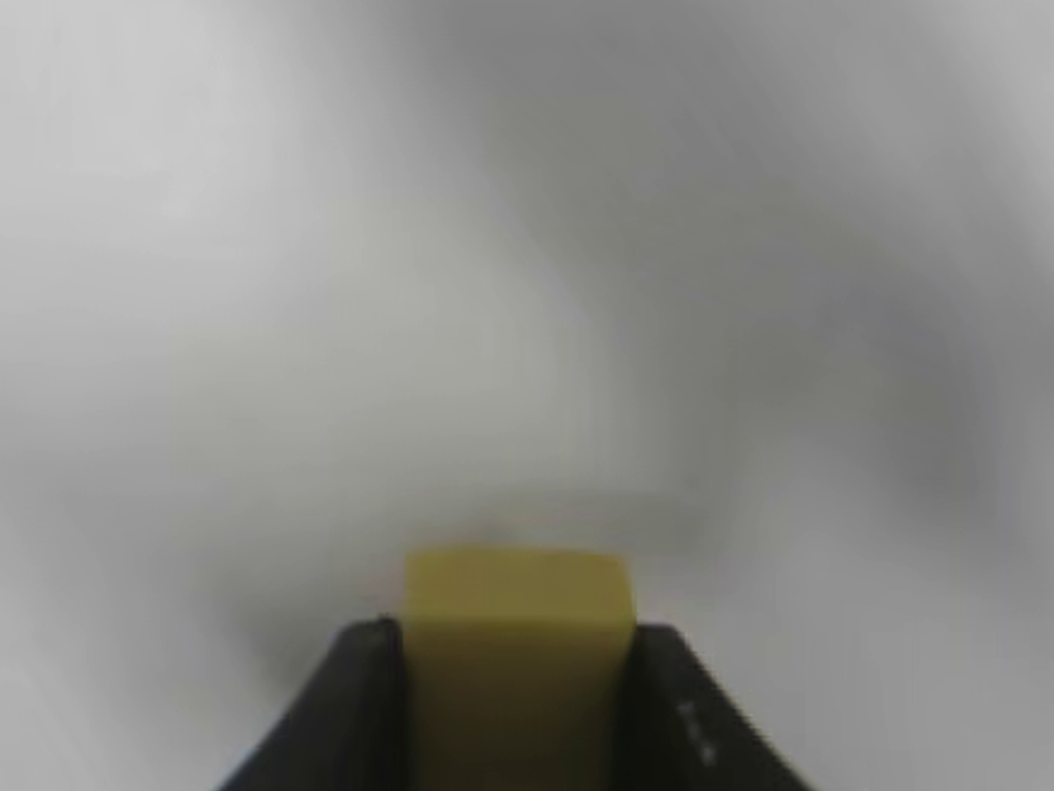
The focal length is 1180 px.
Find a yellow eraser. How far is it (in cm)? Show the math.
Position in the image: (517, 637)
Opposite edges: (413, 723), (611, 723)
Apparent span = 611 - 413 = 198 px
Real span ~ 1.7 cm
Distance from the camera = focal length * real span / apparent span = 1180 * 1.7 / 198 = 10.1 cm
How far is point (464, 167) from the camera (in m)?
0.130
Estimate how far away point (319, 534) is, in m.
0.144
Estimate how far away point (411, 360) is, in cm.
13.8
